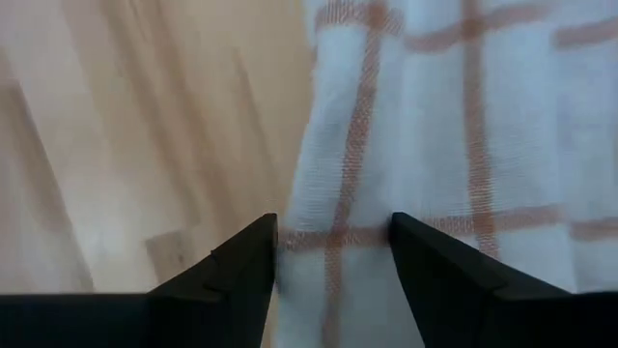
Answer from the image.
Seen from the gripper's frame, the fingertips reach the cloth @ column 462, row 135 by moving 5 centimetres to the right, 3 centimetres up and 2 centimetres forward.
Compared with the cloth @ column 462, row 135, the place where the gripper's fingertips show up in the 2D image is lower.
